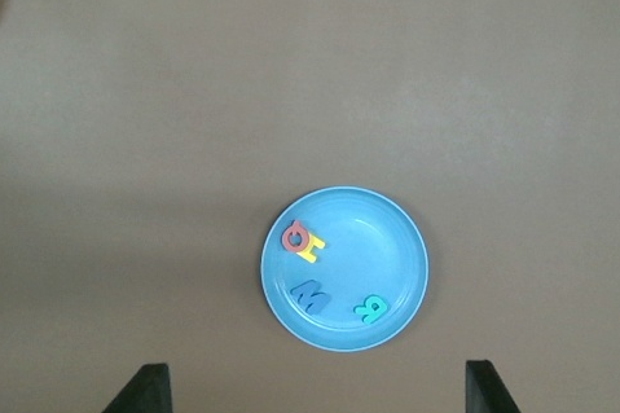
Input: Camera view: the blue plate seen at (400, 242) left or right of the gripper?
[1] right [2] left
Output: 1
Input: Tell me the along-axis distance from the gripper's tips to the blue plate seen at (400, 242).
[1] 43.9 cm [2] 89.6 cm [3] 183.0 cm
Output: 1
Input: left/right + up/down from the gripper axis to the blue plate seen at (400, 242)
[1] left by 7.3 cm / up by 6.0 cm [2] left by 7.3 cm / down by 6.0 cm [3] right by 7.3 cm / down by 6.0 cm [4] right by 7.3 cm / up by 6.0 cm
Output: 3
